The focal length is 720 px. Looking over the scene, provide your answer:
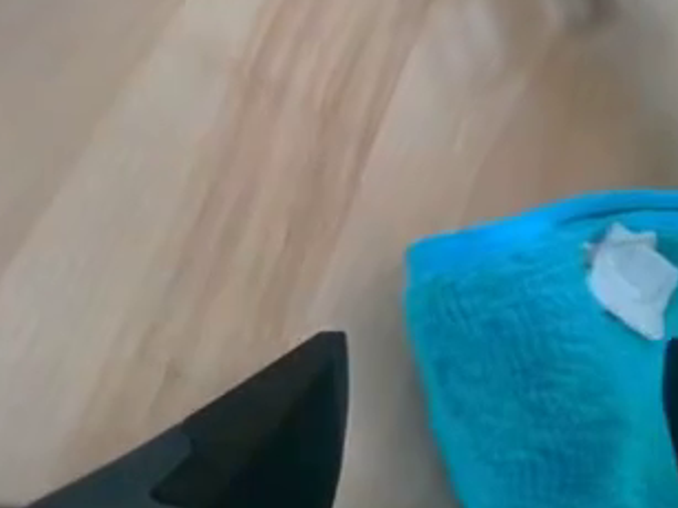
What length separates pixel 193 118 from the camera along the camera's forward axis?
143mm

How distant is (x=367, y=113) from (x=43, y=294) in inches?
2.96

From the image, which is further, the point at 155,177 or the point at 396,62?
the point at 396,62

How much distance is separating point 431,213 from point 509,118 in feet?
0.130

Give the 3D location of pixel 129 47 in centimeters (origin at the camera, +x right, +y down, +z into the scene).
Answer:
(-3.9, -3.9, 14.3)

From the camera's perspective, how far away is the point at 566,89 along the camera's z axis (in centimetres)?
18.8

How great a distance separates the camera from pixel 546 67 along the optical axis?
0.621ft

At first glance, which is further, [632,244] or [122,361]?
[632,244]

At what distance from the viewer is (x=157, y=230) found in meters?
0.131

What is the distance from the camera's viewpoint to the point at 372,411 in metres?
0.132

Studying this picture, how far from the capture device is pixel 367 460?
0.128 meters

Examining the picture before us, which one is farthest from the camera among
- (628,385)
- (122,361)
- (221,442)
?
(628,385)

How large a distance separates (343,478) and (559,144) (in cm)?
10.3

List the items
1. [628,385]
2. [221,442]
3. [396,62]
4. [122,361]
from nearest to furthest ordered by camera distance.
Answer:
1. [221,442]
2. [122,361]
3. [628,385]
4. [396,62]

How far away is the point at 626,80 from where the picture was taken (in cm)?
20.1

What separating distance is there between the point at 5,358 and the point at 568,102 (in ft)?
0.473

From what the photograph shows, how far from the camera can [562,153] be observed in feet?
0.586

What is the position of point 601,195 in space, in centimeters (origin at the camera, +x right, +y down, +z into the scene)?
(6.1, -1.4, 16.1)

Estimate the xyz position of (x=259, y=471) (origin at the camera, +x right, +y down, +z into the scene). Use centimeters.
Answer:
(-0.8, 2.2, 7.3)

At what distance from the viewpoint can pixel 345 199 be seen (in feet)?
0.486

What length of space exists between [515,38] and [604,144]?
37 millimetres

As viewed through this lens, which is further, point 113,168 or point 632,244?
point 632,244

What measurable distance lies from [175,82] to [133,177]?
0.023 metres
